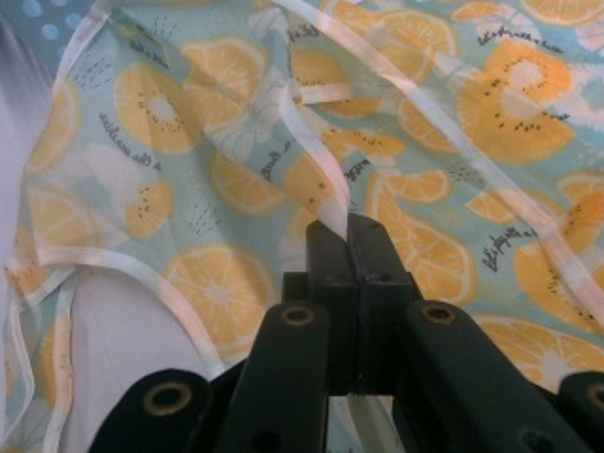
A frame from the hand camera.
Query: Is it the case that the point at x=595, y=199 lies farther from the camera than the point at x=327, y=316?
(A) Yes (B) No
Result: (A)
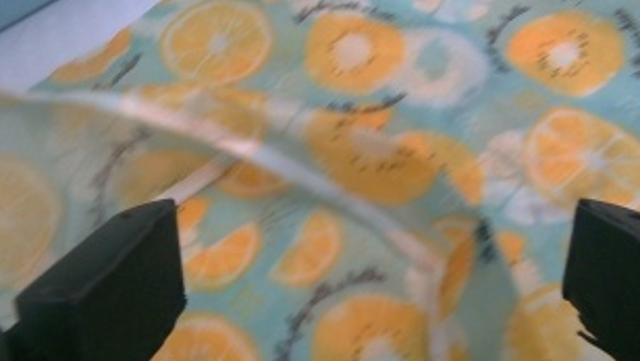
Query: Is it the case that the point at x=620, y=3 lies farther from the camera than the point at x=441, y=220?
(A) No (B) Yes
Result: (B)
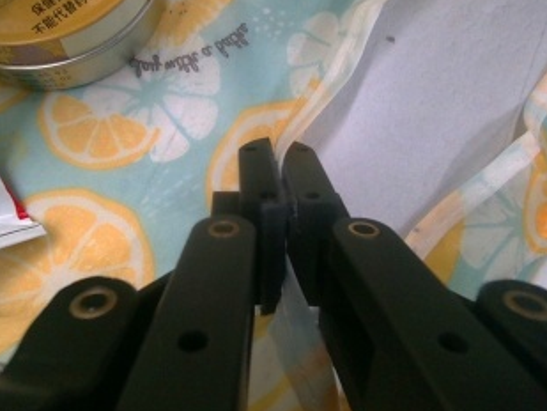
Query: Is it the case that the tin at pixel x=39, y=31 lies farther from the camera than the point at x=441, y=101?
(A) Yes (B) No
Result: (B)
